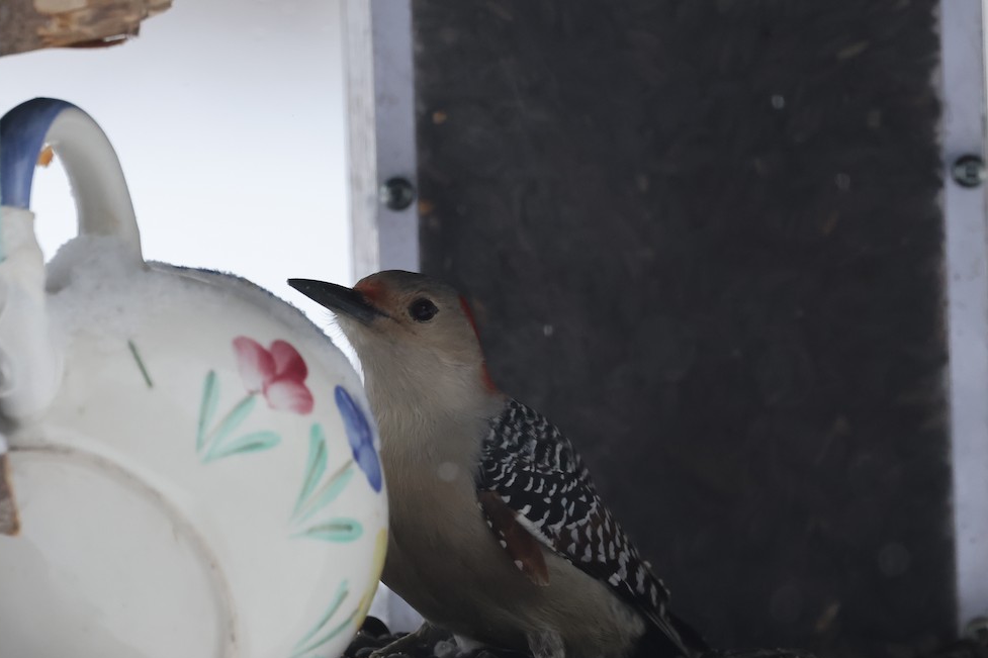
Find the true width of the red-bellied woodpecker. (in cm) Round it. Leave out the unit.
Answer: 9
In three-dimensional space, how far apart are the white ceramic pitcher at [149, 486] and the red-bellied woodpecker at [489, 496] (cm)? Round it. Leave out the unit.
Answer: 24
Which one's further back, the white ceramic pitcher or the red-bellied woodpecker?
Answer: red-bellied woodpecker
